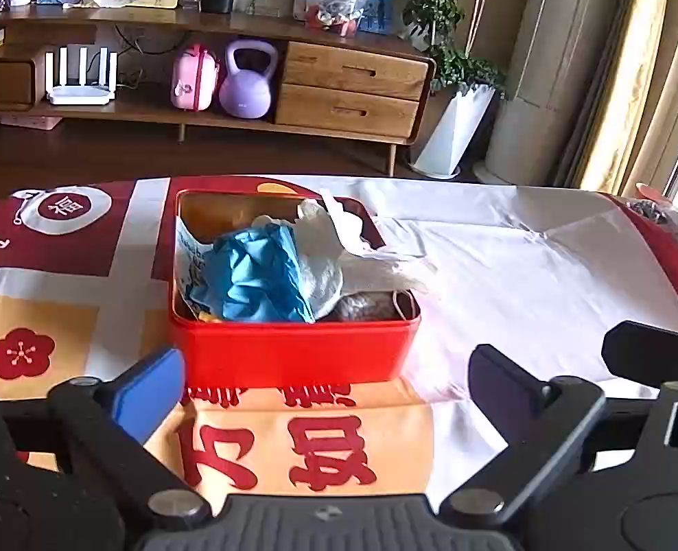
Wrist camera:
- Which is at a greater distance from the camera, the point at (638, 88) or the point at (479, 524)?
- The point at (638, 88) lies farther out.
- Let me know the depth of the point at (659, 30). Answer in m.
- That's 1.39 m.
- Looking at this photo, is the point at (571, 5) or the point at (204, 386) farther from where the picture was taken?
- The more distant is the point at (571, 5).
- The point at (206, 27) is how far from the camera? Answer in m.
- Approximately 1.42 m.
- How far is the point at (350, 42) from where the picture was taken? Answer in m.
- 1.57 m from the camera.
